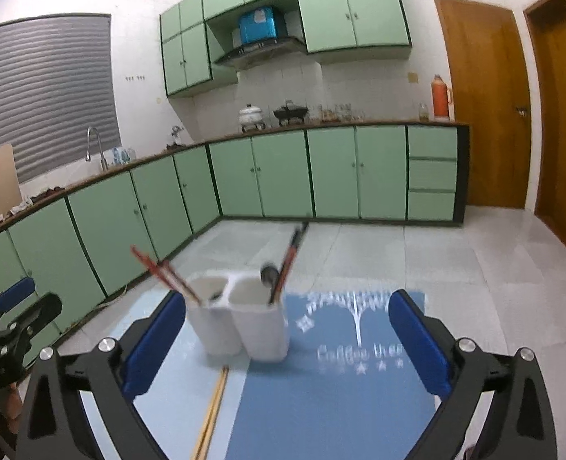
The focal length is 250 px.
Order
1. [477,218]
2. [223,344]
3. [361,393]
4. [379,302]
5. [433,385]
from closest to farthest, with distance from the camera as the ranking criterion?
[433,385] → [361,393] → [223,344] → [379,302] → [477,218]

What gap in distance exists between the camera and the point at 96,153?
5.146 feet

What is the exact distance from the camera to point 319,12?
1.319 meters

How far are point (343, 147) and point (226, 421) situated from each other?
1.726 meters

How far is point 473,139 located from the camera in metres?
1.638

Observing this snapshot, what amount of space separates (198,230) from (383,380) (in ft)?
6.629

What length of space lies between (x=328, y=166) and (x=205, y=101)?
173.7 centimetres

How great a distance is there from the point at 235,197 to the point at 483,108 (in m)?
2.442

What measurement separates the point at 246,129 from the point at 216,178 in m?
0.533

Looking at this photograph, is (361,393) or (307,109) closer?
(361,393)

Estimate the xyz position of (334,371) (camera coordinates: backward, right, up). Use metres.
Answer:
(-0.313, 0.072, -0.203)

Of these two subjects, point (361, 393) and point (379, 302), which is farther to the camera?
point (379, 302)

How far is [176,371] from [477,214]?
7.682 ft

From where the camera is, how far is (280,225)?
6.889ft

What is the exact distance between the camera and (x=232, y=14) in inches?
62.81

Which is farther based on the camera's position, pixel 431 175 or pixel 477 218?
pixel 477 218

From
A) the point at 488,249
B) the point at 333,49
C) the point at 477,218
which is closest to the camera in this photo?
the point at 488,249

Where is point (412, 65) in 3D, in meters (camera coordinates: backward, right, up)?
(-1.585, 1.107, 1.406)

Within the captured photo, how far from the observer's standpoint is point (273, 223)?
2161 mm

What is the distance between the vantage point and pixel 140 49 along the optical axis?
169.7cm

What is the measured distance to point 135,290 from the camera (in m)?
1.442

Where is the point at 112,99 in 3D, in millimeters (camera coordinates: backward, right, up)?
(-1609, -1514, 1134)

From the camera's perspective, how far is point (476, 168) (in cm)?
173.1
